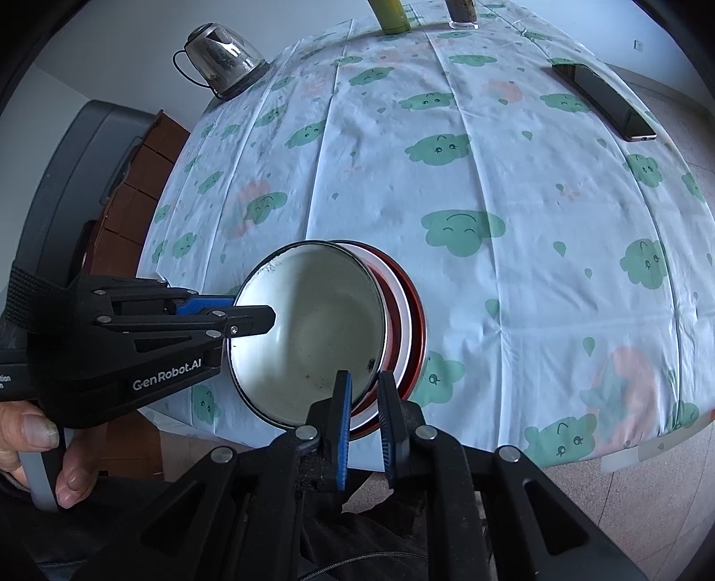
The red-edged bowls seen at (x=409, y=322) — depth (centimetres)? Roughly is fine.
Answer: Its depth is about 14 cm.
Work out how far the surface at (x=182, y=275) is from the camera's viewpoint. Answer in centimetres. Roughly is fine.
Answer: 35 cm from the camera.
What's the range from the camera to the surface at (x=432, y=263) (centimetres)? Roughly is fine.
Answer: It's 21 cm away.
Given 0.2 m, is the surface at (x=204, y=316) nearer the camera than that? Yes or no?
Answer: yes
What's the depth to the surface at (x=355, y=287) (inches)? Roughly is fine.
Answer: It's about 7 in away.
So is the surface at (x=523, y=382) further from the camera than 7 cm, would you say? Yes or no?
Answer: yes
